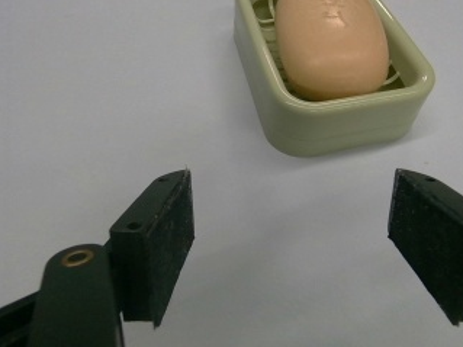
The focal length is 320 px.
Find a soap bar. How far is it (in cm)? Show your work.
Pixel: (331, 42)
Endpoints: (277, 49), (386, 49)
Apparent size = 386 - 277 = 109 px
Physical size ≈ 5.4 cm
Distance = focal length * physical size / apparent size = 320 * 5.4 / 109 = 15.9 cm
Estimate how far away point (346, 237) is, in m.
0.146
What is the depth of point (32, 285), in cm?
13.3
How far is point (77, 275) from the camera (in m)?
0.056
